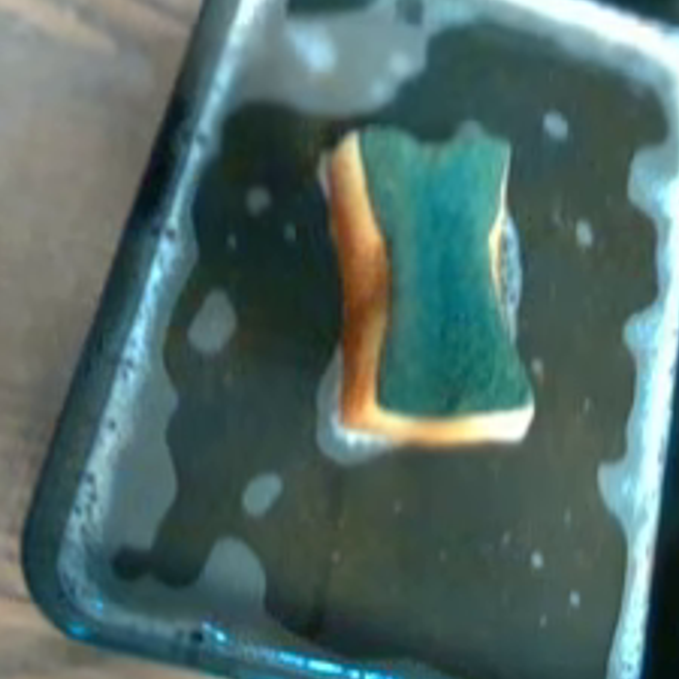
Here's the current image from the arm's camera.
The true width of the sponge is 4.6 centimetres.
In the real world, the longest dimension of the sponge is about 9.2 centimetres.
